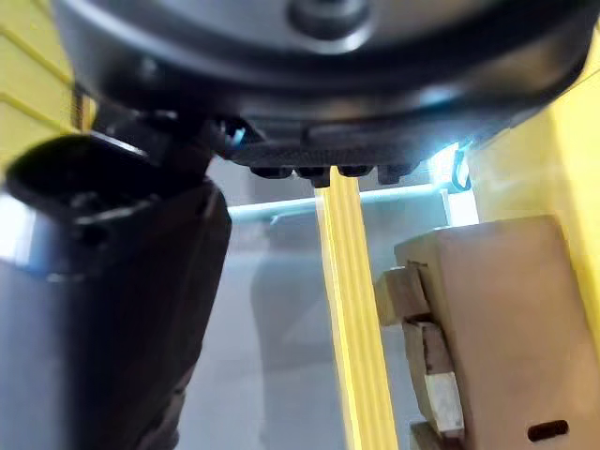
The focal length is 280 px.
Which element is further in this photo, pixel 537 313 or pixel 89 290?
pixel 537 313

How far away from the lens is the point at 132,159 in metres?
0.05

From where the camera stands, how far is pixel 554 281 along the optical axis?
0.57 metres

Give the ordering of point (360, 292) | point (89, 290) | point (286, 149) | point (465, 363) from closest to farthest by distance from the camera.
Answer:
point (89, 290) → point (286, 149) → point (360, 292) → point (465, 363)

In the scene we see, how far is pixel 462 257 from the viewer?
56.9 cm

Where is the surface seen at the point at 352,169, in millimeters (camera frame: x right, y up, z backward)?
(16, 22, -100)

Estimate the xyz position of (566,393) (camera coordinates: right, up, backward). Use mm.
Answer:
(507, -315, -549)

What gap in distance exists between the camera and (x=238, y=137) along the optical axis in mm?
62

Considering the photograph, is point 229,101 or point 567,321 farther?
point 567,321

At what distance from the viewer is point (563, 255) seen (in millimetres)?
574

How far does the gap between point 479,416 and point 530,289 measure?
0.27m

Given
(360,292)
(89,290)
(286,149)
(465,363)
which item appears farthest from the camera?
(465,363)

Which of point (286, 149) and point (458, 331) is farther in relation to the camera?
point (458, 331)

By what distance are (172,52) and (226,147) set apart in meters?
0.02

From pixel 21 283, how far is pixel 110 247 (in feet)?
0.04

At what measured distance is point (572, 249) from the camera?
0.57m

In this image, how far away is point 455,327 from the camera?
556 mm

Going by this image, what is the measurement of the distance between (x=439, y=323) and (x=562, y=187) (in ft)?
1.22

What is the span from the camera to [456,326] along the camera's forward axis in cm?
55.6

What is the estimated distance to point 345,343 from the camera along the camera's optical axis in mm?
336

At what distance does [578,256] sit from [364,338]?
511mm

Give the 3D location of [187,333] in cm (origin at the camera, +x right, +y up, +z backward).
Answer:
(-2.8, -2.4, -6.7)

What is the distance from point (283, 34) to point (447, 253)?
0.60m
